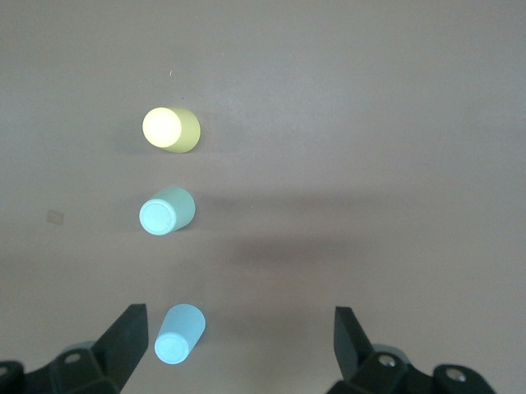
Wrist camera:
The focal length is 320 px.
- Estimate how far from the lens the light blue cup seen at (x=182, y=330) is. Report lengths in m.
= 0.527
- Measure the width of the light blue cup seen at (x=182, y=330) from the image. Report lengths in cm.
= 6.2
